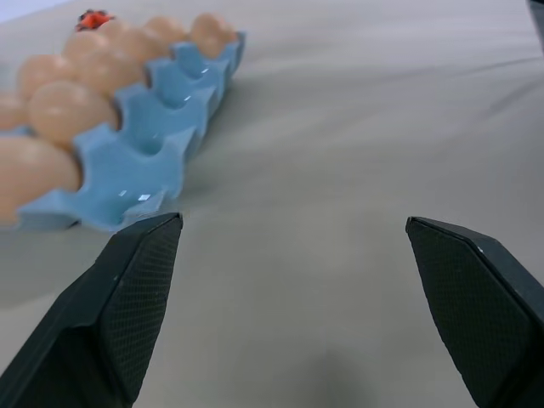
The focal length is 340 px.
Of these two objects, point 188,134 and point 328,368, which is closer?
point 328,368

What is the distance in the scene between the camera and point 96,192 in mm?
150

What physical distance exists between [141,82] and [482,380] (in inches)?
8.31

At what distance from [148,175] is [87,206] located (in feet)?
0.101

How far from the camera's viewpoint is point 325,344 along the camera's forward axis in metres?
0.104

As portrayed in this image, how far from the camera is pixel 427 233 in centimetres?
9.0

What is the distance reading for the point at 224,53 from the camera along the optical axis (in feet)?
0.866

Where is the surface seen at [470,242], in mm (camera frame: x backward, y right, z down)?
(-74, 44, 8)

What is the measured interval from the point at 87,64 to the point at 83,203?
0.096m

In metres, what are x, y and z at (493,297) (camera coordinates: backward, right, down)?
(-0.064, 0.043, 0.018)

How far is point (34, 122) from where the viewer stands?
16.2cm

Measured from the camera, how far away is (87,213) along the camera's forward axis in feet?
0.475

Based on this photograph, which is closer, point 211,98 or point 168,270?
point 168,270

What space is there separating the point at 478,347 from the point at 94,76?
214 mm

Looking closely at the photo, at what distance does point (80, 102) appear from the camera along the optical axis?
0.165 meters

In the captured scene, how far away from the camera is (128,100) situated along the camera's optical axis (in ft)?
0.601

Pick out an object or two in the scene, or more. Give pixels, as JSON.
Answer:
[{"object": "carton", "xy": [154, 144]}]

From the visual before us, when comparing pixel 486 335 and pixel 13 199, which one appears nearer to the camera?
pixel 486 335
